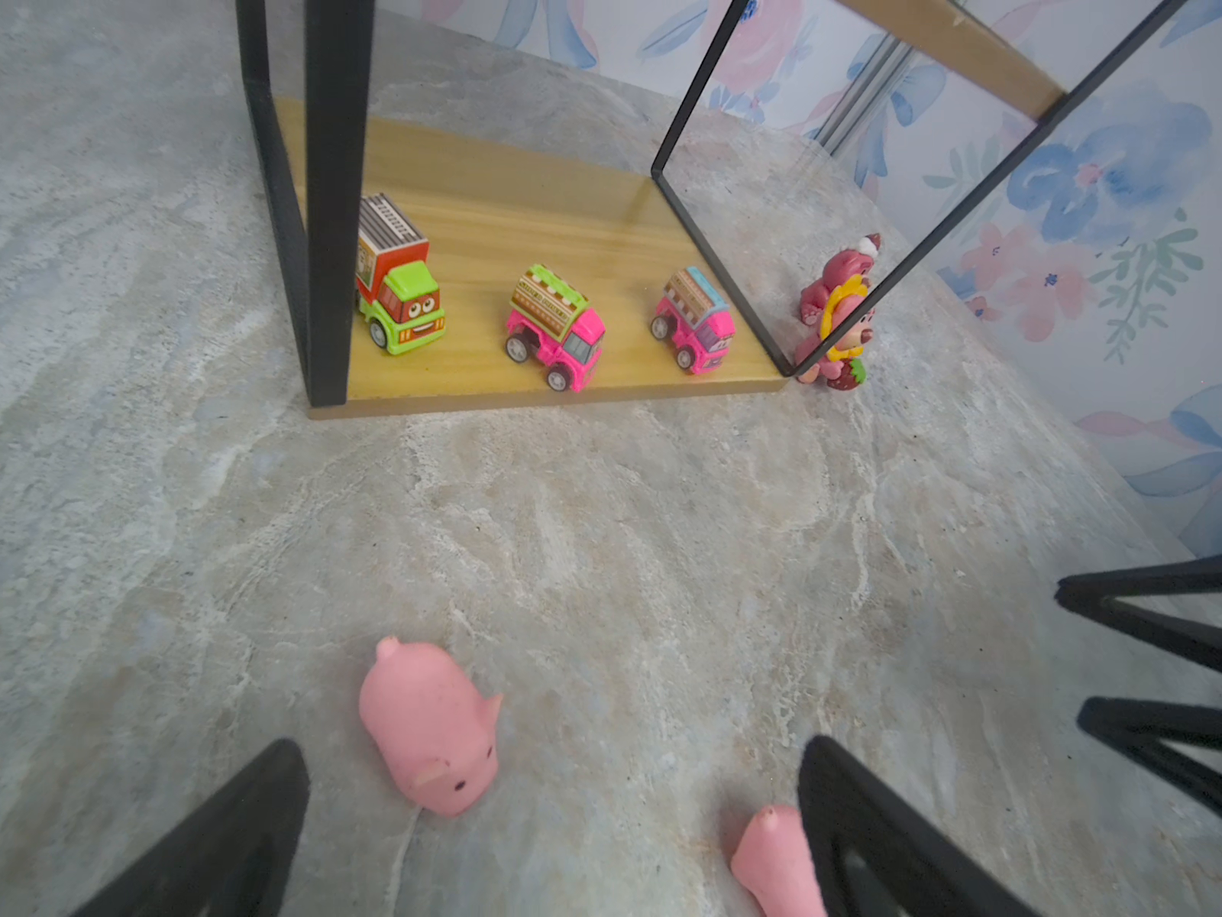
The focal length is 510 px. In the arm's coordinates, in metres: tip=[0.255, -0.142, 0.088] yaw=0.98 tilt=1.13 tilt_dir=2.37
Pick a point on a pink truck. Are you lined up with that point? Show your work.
Pink truck: at (695, 316)
Where the gripper would land if it went straight down: (467, 802)
Gap right in the picture: about 0.103 m
Gap up in the picture: about 0.214 m
Picture right, in the arm's axes = (cos(yaw), sin(yaw)) = (cos(0.98), sin(0.98)) = (0.557, 0.830)
Picture up, in the arm's axes = (-sin(yaw), cos(yaw)) = (-0.830, 0.557)
Move = gap right * picture right + gap up * picture up = 0.103 * (0.557, 0.830) + 0.214 * (-0.830, 0.557) = (-0.120, 0.205) m
Goal = tip + move = (0.255, -0.142) + (-0.120, 0.205) = (0.135, 0.063) m
Length of the move = sqrt((-0.120)^2 + 0.205^2) = 0.238 m
Lined up (within 0.02 m)? 0.238 >= 0.02, so no
